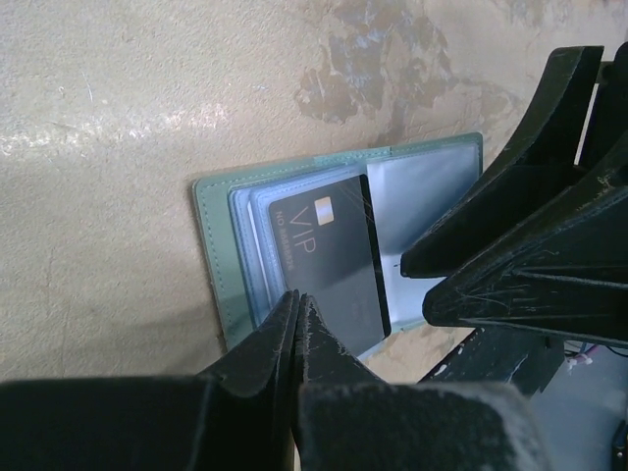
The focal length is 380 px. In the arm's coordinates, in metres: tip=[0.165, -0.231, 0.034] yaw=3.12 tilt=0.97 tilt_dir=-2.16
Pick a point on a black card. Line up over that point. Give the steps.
Black card: at (324, 226)
Going straight down, the gripper lands at: (268, 292)
Offset right in the image ≈ 0.019 m
Offset up in the image ≈ 0.028 m
Image right, in the arm's axes = (cos(yaw), sin(yaw)) = (cos(3.12), sin(3.12)) = (-1.000, 0.022)
Image up, in the arm's axes = (-sin(yaw), cos(yaw)) = (-0.022, -1.000)
Move = offset right · image right + offset up · image up = 0.019 · (-1.000, 0.022) + 0.028 · (-0.022, -1.000) = (-0.020, -0.028) m
New position = tip + move = (0.165, -0.231) + (-0.020, -0.028) = (0.145, -0.259) m
Distance to move = √((-0.020)² + (-0.028)²) = 0.034 m
Lined up to begin with (within 0.02 m)? 0.034 ≥ 0.02, so no
